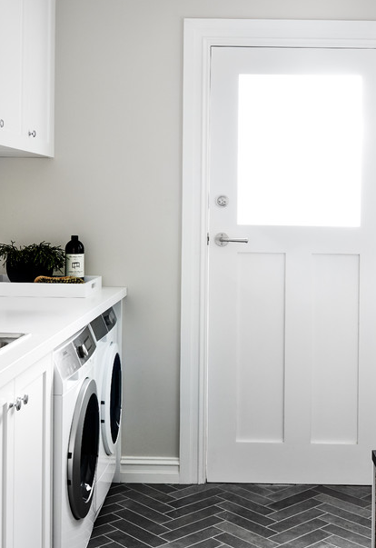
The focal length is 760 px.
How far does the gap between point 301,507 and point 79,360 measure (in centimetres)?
140

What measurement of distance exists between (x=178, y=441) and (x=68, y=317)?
4.36 feet

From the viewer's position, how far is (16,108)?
9.91ft

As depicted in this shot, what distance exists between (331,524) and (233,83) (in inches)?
79.4

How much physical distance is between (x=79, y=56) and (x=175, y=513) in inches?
83.2

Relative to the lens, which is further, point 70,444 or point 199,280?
point 199,280

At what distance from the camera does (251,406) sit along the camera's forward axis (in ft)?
11.9

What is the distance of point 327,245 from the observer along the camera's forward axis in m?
3.55

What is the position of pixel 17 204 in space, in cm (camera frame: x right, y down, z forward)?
(-80, -32, 362)

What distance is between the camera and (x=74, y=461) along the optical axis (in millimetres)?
2376

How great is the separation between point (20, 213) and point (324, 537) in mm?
1989

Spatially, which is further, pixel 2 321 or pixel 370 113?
pixel 370 113

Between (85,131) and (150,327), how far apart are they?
97 cm

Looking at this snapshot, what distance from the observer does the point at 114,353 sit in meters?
3.33

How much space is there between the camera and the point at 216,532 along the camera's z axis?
3.04 meters

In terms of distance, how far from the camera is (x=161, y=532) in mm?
3037

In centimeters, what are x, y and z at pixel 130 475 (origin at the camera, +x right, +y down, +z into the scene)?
(-28, 96, 363)

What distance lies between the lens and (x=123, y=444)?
144 inches

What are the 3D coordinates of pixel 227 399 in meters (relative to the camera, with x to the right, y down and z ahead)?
(0.19, 0.60, 3.62)

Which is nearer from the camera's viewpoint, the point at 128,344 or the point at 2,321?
the point at 2,321

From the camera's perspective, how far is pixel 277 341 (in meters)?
3.60
